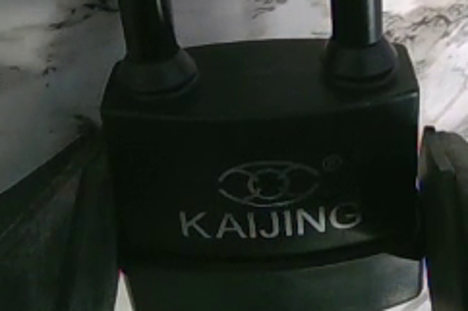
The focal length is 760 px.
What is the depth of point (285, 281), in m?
0.13
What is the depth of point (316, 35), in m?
0.18
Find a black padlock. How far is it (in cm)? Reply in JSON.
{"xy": [262, 153], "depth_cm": 12.1}
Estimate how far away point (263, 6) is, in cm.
15.8
